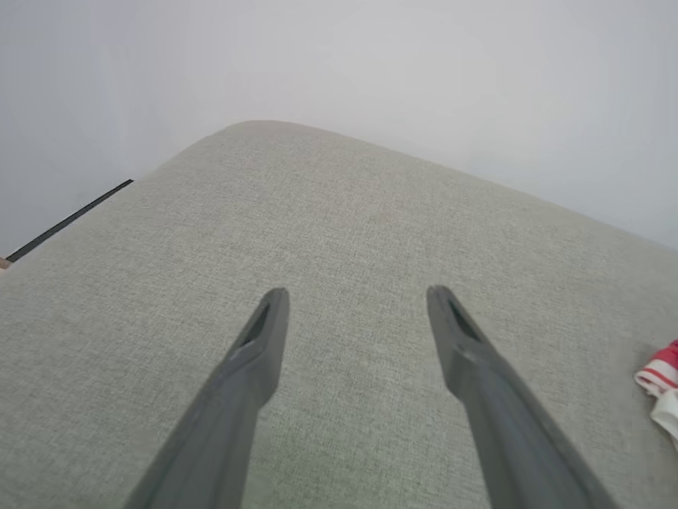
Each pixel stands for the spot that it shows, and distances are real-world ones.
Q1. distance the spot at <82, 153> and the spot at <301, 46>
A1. ~44.6 centimeters

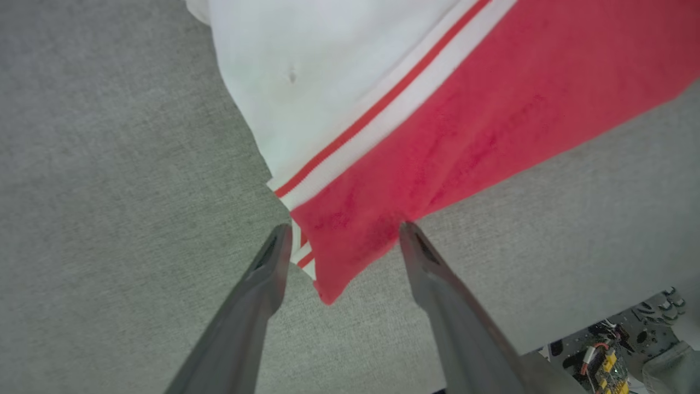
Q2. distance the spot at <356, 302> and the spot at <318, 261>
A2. ~3.2 centimeters

